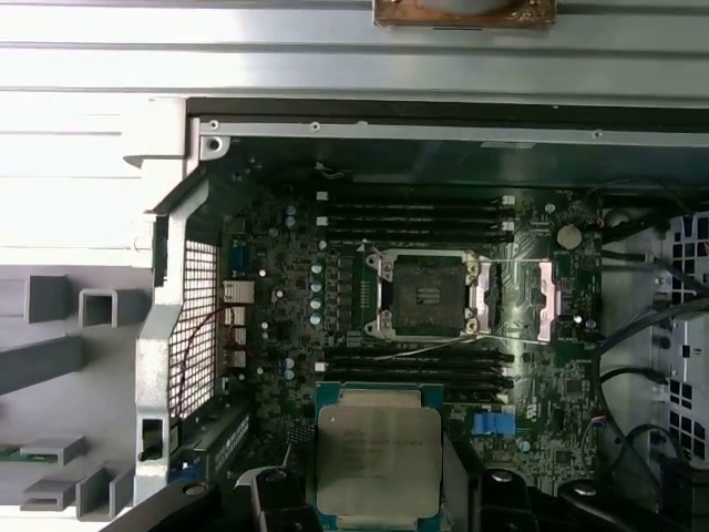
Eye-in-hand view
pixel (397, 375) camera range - 358 mm
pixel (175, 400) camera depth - 236 mm
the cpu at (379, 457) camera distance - 150 mm
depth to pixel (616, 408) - 371 mm
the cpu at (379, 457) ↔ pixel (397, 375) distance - 211 mm
